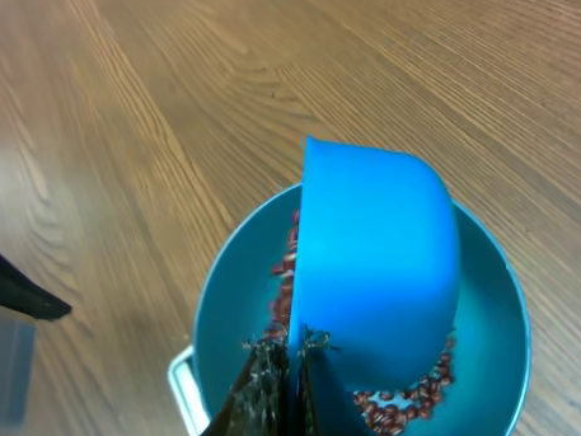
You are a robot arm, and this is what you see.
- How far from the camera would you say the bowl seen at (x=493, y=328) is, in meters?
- 0.208m
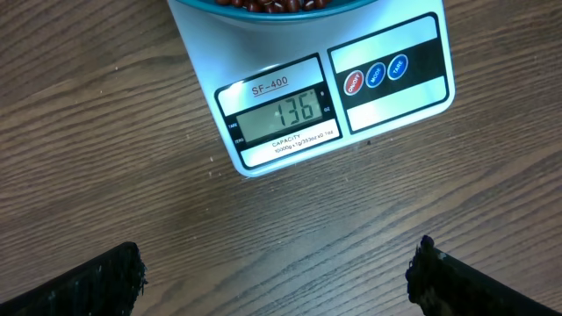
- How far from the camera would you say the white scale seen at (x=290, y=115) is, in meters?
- 0.181m
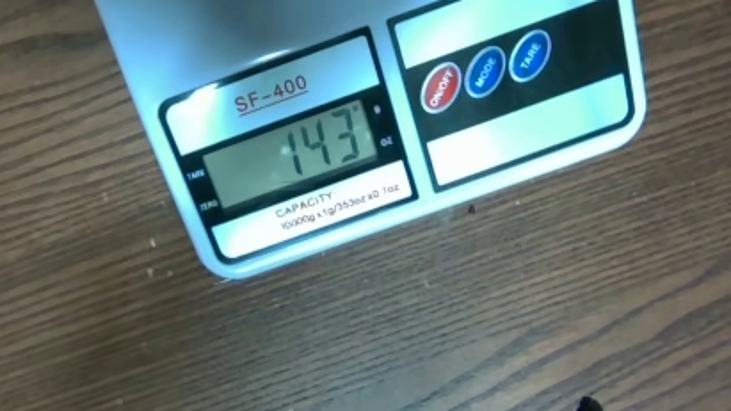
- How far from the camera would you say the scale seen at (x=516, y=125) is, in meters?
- 0.192m
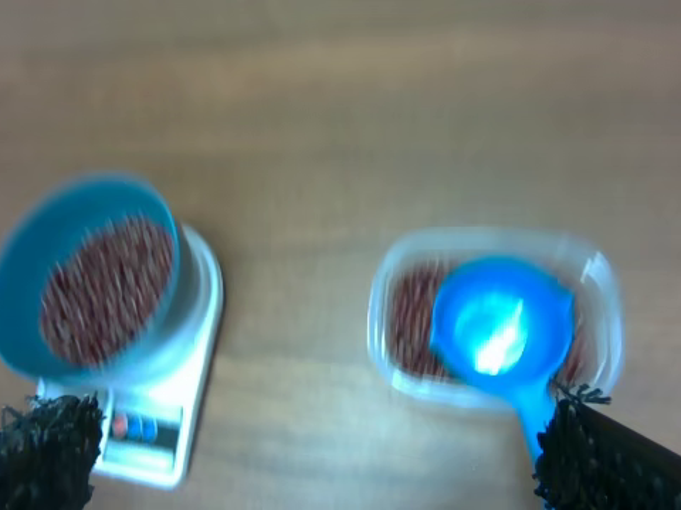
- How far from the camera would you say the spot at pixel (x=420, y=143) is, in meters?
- 0.451m
